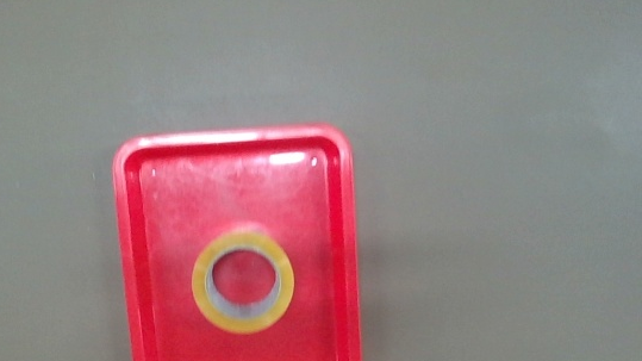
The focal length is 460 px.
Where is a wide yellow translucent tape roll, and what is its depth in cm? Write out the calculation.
Pixel: (235, 318)
Edges: (242, 231), (242, 333)
Size in pixels = 333 − 231 = 102 px
Actual size ≈ 11.3 cm
Distance = focal length × actual size ÷ size in pixels = 460 × 11.3 ÷ 102 = 51.0 cm
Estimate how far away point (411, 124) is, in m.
0.540
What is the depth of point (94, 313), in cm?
55.9
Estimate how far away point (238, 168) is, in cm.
54.0
